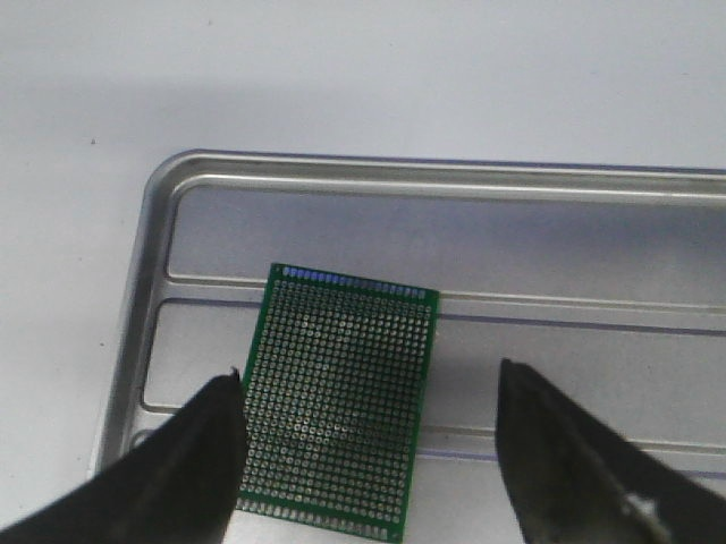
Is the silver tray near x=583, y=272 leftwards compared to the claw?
nope
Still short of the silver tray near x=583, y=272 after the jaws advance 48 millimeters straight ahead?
yep
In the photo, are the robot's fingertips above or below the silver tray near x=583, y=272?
below
